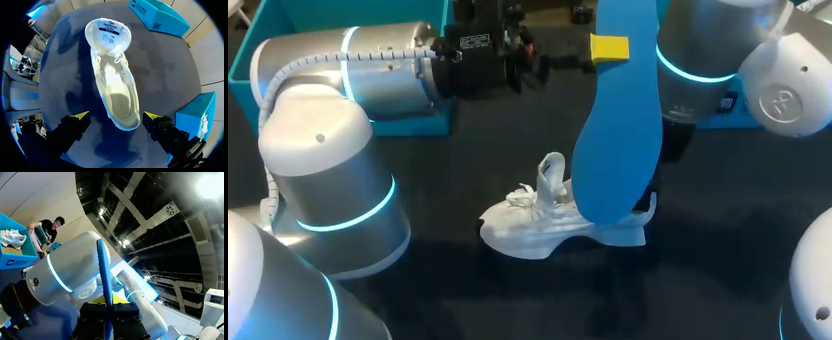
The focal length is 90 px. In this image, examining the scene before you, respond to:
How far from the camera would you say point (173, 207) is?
2.59m

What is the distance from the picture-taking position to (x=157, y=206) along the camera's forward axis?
3.16m

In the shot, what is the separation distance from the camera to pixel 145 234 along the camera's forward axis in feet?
15.50

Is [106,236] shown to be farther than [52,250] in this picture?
Yes

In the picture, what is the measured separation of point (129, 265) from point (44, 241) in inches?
66.18

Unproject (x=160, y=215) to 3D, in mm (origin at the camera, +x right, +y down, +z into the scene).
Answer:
(2148, -1810, 3294)

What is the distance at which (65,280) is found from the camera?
0.459 feet

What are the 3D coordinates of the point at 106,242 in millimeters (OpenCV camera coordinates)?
(-146, -360, 2363)

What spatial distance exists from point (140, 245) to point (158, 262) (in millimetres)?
1543

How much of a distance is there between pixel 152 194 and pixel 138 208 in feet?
3.80

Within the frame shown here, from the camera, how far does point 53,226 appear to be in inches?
55.59

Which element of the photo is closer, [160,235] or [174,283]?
[160,235]

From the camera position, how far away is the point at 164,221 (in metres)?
3.39

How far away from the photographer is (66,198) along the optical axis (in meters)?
1.77

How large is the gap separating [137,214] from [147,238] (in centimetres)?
148.3

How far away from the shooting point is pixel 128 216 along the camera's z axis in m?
4.85

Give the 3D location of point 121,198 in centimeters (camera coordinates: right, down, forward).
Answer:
(55.0, -317.7, 427.6)

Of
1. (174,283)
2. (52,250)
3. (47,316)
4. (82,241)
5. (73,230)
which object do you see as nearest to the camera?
(82,241)

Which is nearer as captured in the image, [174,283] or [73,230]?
[73,230]

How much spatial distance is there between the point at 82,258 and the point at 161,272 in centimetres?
617.6

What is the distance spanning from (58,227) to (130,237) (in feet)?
15.89

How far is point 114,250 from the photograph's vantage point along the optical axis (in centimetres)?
229.5

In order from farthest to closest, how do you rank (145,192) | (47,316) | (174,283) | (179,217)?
(174,283) > (145,192) > (179,217) > (47,316)
